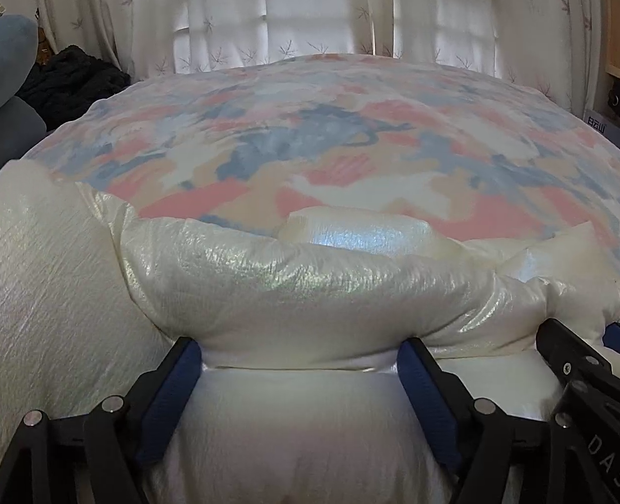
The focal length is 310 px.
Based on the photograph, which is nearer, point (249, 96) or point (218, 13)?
point (249, 96)

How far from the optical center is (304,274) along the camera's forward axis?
101mm

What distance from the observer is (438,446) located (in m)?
0.071

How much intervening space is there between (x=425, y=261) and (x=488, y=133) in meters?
0.374

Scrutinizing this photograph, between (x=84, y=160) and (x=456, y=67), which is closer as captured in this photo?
(x=84, y=160)

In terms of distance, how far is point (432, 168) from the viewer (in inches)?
11.11

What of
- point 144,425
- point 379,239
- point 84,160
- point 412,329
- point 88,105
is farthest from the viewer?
point 88,105

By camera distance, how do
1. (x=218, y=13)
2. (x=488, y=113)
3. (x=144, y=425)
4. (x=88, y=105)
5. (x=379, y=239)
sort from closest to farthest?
(x=144, y=425), (x=379, y=239), (x=488, y=113), (x=88, y=105), (x=218, y=13)

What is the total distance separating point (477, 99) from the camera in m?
0.489

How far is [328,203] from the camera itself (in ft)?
0.792

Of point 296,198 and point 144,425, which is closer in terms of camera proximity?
point 144,425

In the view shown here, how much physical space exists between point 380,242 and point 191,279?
0.263 ft

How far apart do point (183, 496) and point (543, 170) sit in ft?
1.440

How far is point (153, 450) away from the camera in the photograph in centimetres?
6.3

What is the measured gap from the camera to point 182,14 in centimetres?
84.1

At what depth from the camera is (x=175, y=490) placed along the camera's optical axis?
6.7 centimetres

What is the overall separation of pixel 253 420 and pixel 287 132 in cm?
32.2

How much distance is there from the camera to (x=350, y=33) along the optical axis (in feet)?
2.870

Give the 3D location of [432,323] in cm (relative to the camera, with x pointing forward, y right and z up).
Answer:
(10.7, 4.6, -2.7)

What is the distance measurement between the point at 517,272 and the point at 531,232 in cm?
11.7

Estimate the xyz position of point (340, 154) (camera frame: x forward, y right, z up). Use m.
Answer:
(0.305, 0.032, 0.101)

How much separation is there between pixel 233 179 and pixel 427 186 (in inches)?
6.94

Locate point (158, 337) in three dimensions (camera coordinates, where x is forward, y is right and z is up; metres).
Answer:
(0.106, -0.059, -0.033)
